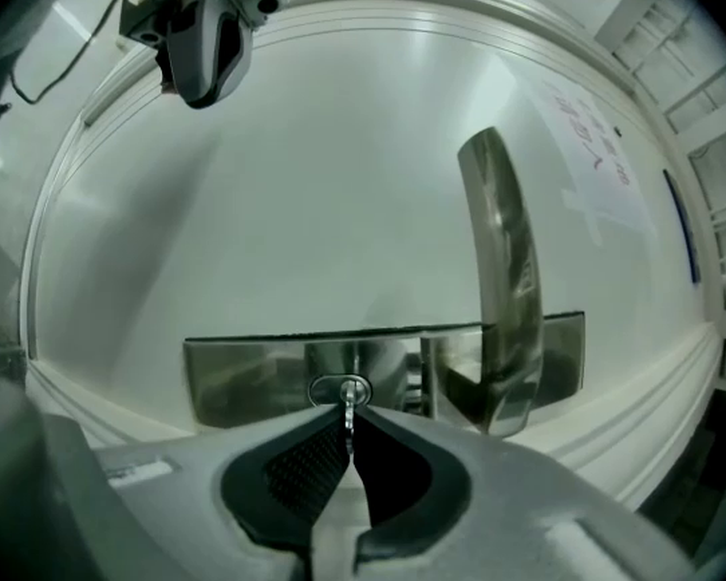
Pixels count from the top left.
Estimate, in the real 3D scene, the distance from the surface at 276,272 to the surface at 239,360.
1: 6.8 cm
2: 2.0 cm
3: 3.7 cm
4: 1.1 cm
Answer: 1
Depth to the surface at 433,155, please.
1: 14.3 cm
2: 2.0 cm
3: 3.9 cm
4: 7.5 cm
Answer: 1
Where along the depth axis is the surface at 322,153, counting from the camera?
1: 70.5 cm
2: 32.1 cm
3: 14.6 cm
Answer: 3
